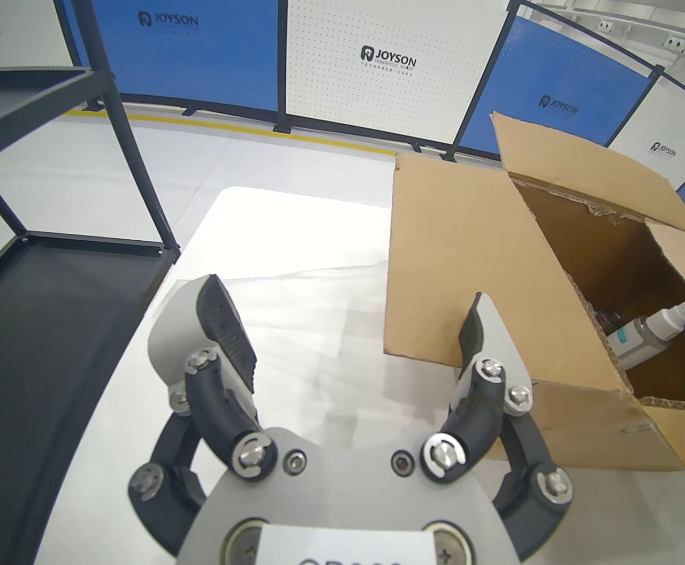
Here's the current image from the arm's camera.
Can you tell how far the surface at <512, 234> is from the camera? Answer in meters.
That's 0.18 m.
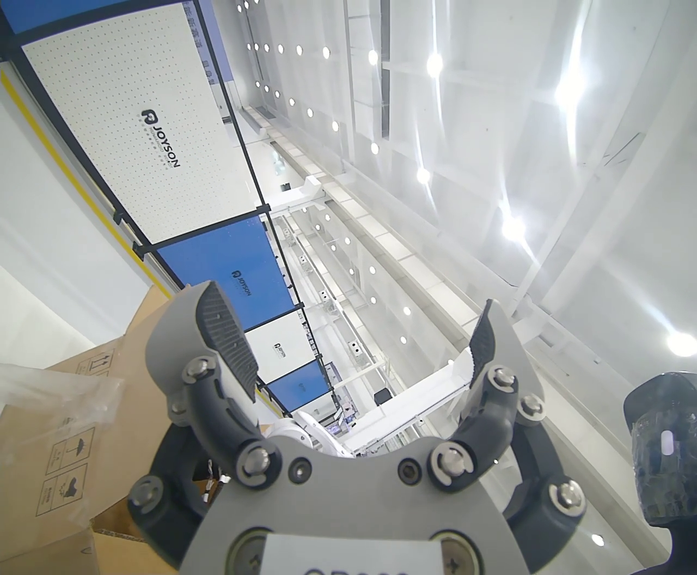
Can you tell how far the white ceiling near <599, 135> is from the camera? Answer in meters.
That's 3.87 m.
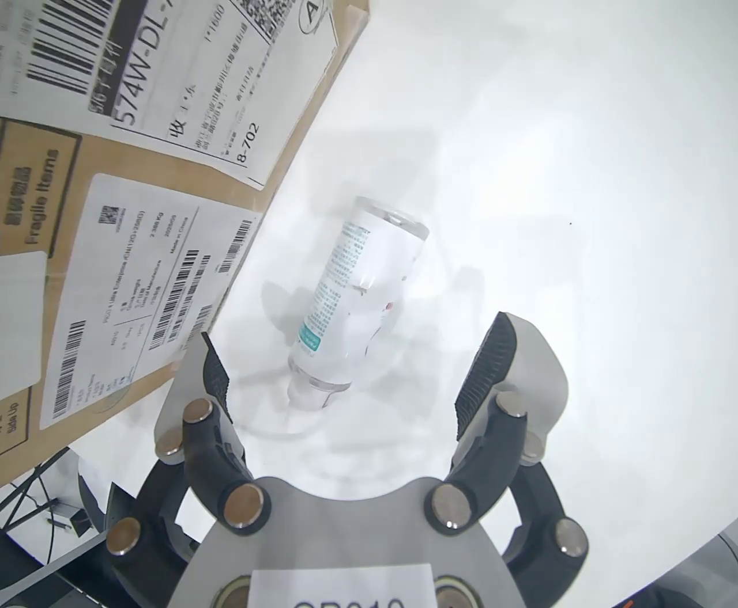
Can you tell how far the white worktop near <547, 174> is from the camera? Answer in meters.
That's 0.14 m.
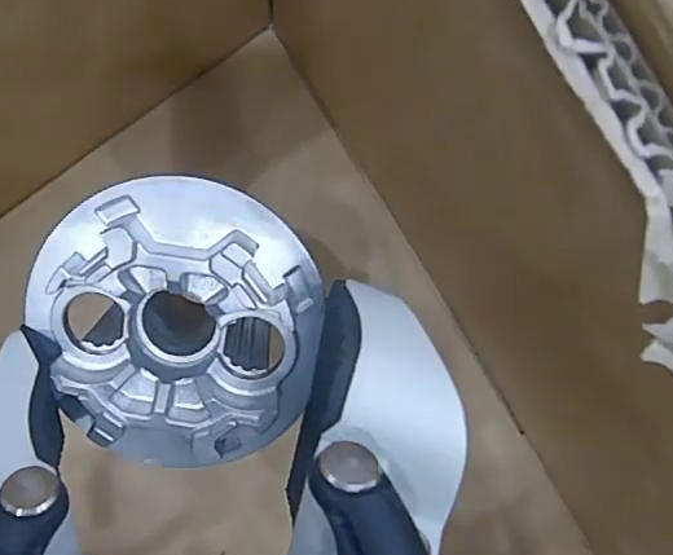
Can you tell how far the surface at <651, 302> is from the camera? Answer in meters.
That's 0.10 m.
